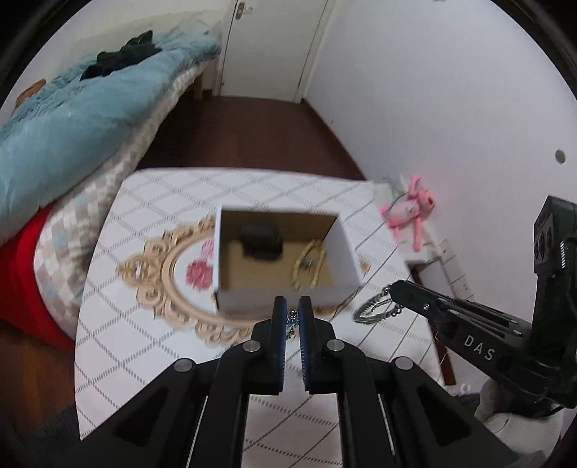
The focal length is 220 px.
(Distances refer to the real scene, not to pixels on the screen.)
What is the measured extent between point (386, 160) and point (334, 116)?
739 millimetres

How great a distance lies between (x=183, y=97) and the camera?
1.639 meters

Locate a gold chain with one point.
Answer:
(308,264)

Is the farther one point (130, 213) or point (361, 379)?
point (130, 213)

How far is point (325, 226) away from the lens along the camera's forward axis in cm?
34.6

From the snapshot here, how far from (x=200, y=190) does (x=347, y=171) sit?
1.238 m

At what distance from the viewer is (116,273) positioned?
0.822 feet

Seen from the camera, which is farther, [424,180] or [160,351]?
[424,180]

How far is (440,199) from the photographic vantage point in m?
0.760

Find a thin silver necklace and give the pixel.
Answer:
(292, 322)

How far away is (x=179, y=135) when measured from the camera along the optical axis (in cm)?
123.2

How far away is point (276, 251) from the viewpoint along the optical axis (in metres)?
0.324

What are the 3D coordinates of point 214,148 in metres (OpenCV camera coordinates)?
(-0.466, -0.594, 1.223)

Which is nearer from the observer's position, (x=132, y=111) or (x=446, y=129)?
(x=132, y=111)

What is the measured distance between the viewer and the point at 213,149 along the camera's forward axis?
3.967ft

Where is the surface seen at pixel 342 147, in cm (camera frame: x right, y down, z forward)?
(37.8, -70.6, 146.2)

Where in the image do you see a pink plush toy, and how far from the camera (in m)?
(409, 211), 0.814 m

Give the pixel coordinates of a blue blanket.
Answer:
[72, 119]

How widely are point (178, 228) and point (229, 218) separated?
102 millimetres

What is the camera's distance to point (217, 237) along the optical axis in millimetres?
251

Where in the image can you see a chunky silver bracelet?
(377, 307)

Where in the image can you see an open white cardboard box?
[288, 298]

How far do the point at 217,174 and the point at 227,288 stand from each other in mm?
249
